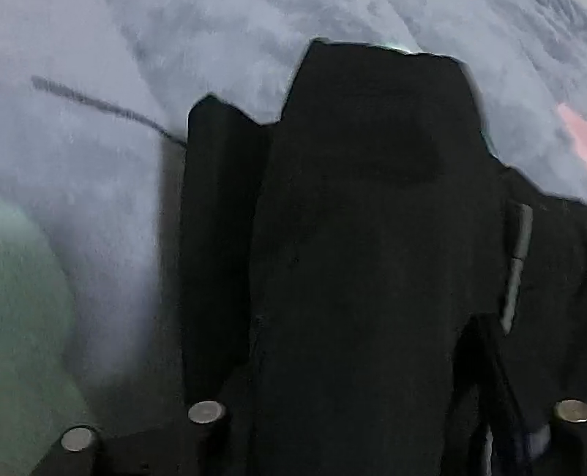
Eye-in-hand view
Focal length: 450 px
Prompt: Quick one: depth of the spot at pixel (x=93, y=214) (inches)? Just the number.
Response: 5.0

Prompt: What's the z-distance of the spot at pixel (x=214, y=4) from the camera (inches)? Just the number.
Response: 7.1

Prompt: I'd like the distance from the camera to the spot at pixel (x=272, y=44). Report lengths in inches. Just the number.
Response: 7.6

